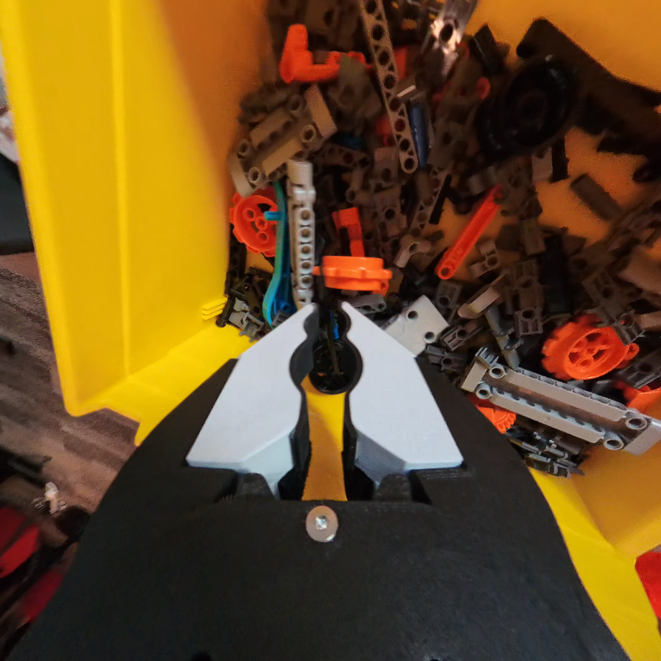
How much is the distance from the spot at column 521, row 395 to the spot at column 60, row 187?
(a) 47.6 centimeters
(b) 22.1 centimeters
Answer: (b)
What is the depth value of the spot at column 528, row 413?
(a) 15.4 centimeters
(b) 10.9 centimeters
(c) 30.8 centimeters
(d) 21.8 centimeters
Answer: (a)
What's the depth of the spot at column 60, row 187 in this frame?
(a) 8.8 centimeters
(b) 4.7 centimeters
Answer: (a)
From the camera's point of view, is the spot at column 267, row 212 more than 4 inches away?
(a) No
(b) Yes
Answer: (b)
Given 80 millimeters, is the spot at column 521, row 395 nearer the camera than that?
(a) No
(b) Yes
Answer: (a)
